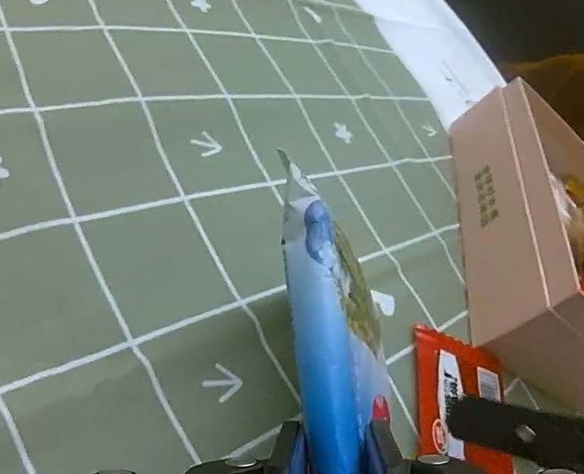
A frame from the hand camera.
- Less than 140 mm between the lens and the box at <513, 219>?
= no
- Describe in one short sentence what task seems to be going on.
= The gripper seems to be picking up packets from the table, perhaps to put them in the open box.
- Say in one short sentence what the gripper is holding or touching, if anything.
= The gripper is holding a thin, mostly blue packet upright.
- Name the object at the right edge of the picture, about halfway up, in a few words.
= An open pinkish-tan box
